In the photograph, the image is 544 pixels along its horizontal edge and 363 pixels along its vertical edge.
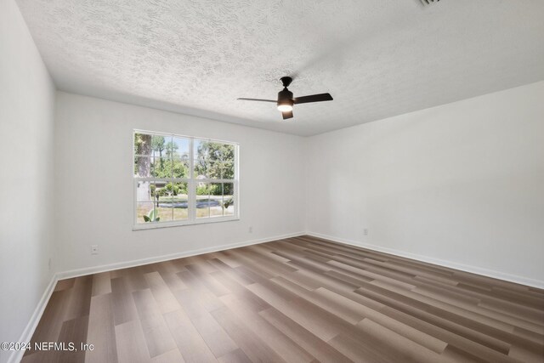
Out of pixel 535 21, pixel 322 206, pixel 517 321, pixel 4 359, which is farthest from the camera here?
pixel 322 206

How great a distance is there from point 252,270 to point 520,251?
3738mm

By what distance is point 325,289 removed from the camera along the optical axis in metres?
2.91

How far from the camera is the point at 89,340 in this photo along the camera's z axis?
1.93m

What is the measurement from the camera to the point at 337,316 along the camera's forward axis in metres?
2.30

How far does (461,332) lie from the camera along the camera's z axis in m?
2.05

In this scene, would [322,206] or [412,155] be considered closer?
[412,155]

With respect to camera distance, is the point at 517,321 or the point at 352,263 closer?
the point at 517,321

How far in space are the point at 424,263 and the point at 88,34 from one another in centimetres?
533

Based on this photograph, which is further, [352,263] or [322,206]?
[322,206]

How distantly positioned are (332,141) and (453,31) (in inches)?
143

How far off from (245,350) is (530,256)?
3.88 metres

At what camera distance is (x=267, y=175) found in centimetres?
548

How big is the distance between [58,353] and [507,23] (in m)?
4.51

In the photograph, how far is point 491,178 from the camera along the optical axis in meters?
3.34

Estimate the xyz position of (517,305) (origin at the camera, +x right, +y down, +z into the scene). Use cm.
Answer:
(272, 138, 252)

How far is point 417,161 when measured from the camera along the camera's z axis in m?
4.11

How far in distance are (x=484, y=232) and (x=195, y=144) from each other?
16.5 feet

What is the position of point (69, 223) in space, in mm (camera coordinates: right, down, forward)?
(-2882, 592, 3234)

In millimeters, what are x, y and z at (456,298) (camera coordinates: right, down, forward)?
(2173, 1379, 2674)

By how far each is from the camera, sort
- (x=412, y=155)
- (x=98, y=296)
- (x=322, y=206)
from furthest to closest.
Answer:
(x=322, y=206) > (x=412, y=155) > (x=98, y=296)

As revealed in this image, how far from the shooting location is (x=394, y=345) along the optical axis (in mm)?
1880

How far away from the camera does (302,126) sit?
201 inches
